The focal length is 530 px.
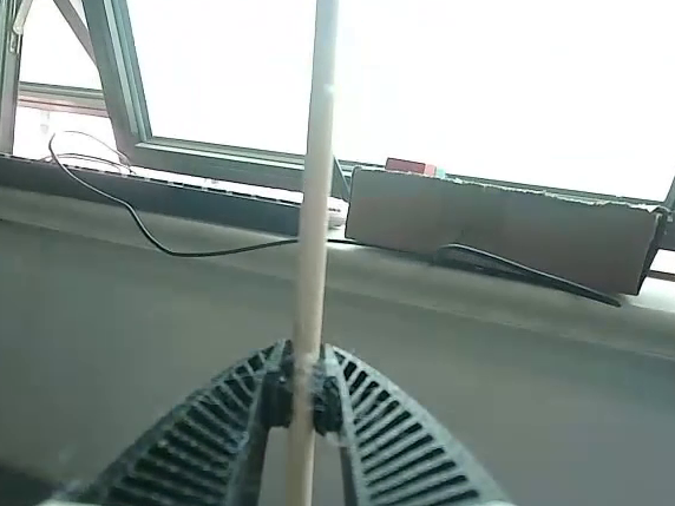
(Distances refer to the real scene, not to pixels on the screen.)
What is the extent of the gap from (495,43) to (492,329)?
1.484 ft

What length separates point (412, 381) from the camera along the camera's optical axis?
1.296 ft

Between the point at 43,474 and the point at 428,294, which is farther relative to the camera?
the point at 43,474

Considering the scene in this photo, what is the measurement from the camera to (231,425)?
9.7 cm

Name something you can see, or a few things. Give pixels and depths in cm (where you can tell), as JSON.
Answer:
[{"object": "window", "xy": [418, 66]}, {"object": "cardboard box", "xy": [500, 223], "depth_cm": 32.7}]

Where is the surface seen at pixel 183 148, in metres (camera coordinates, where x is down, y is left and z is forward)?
(-0.175, 0.256, 0.887)

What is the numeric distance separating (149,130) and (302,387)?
872 mm

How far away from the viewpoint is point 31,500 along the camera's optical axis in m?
0.487

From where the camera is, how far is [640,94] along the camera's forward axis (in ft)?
2.217

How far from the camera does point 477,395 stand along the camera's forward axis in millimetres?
379

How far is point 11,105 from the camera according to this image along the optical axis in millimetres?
645

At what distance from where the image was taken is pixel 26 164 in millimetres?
445

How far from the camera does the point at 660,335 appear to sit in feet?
1.051

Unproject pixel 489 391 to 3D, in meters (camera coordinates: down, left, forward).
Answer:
(0.097, -0.107, 0.376)

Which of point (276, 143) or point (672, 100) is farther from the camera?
point (276, 143)

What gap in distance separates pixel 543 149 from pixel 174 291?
539 mm

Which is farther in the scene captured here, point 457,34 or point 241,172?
point 241,172

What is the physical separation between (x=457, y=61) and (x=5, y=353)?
62.7cm
